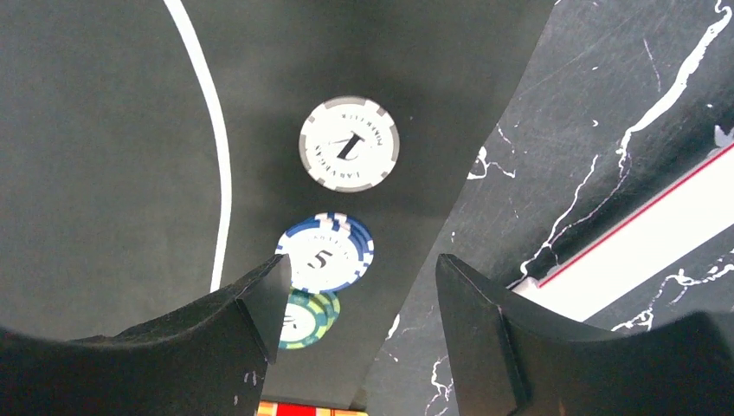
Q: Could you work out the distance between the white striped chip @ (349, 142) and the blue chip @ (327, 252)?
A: ~5.1cm
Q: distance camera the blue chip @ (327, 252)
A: ~16.9cm
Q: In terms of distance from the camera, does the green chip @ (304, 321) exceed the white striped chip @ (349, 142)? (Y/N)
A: Y
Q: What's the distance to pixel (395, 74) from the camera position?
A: ~13.9cm
